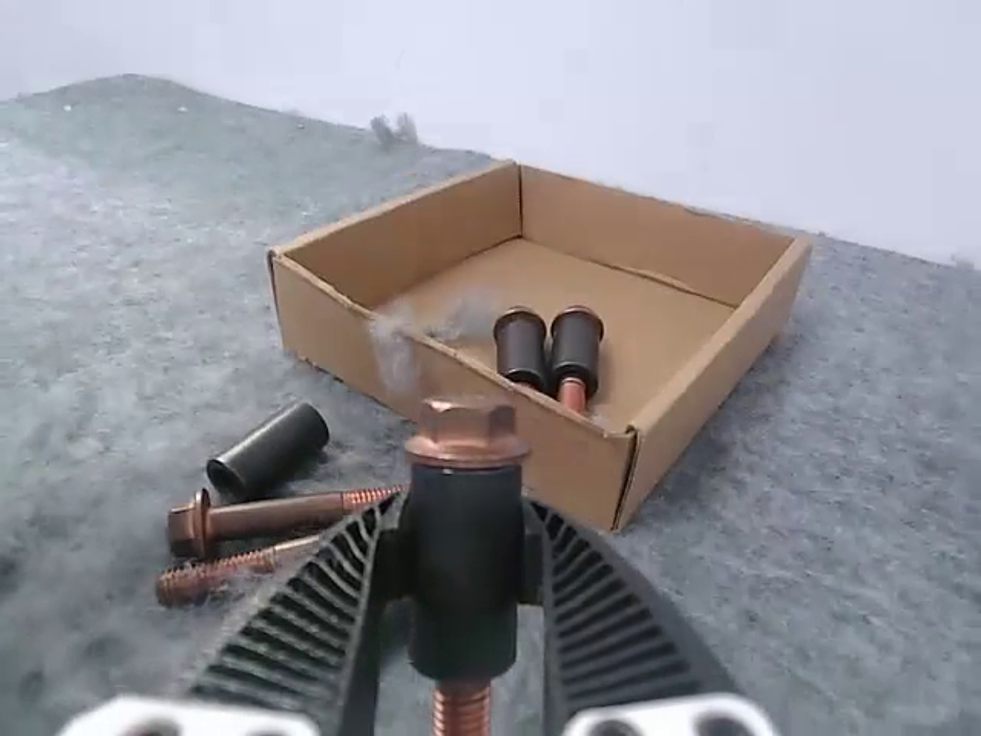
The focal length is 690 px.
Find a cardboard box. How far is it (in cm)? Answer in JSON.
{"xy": [693, 290], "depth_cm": 30.9}
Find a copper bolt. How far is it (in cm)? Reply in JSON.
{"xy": [195, 525], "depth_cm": 18.2}
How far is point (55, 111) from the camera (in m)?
0.499
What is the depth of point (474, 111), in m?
0.450
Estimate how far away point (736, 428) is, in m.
0.236
